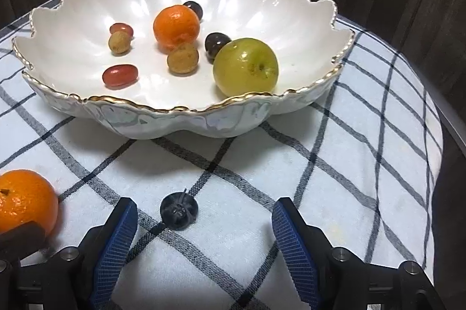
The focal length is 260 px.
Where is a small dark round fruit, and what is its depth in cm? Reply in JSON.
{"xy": [178, 210], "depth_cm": 13.8}
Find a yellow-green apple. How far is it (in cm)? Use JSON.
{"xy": [246, 67], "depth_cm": 17.2}
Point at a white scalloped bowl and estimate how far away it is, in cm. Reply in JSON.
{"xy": [158, 110], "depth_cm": 12.0}
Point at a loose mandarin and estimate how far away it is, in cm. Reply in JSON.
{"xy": [23, 208], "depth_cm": 11.0}
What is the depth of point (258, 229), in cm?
14.0
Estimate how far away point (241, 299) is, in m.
0.113
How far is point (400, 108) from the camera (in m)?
0.213
